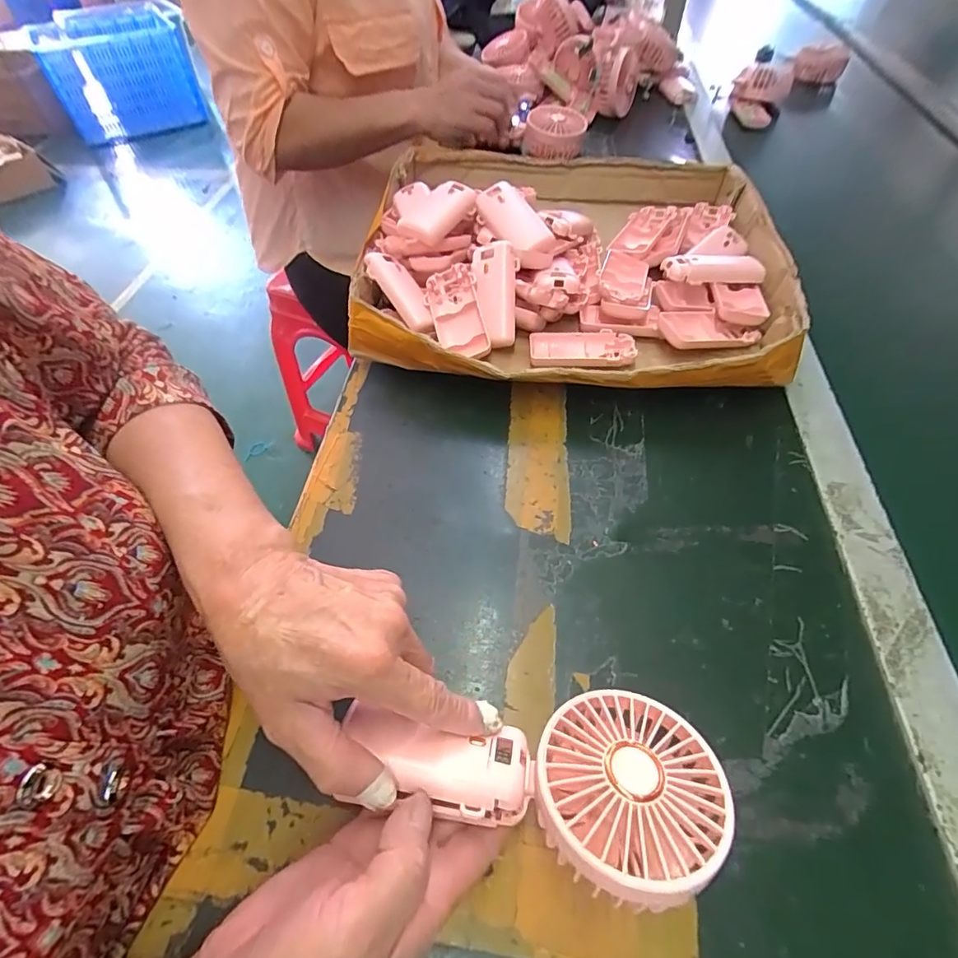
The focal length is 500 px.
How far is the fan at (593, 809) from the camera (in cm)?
24.1
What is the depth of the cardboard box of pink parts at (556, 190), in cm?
51.3
